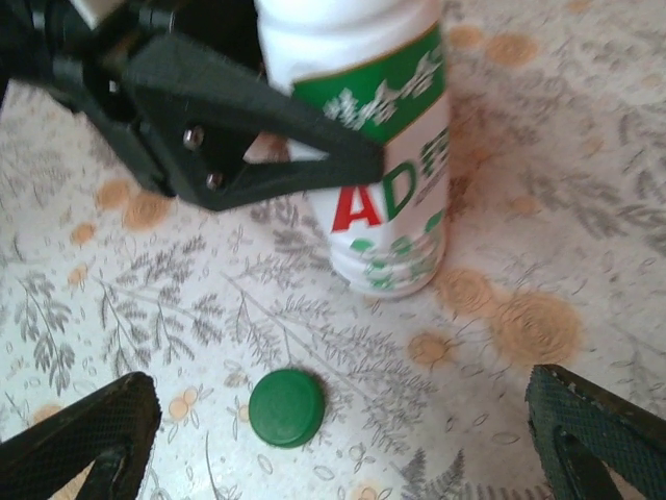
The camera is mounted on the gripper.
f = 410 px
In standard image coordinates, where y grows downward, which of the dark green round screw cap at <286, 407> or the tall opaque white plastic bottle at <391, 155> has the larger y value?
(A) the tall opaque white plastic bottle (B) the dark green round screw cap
(B) the dark green round screw cap

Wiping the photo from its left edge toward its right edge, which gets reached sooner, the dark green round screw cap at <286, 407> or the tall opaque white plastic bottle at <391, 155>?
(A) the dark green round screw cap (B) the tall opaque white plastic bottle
(A) the dark green round screw cap

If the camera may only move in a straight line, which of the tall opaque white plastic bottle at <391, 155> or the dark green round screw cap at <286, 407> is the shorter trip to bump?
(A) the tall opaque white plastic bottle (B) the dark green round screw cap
(A) the tall opaque white plastic bottle

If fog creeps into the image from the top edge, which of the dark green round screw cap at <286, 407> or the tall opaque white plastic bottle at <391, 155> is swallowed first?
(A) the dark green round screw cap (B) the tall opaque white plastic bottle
(B) the tall opaque white plastic bottle

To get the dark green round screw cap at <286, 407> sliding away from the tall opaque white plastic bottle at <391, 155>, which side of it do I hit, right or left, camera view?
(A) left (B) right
(B) right

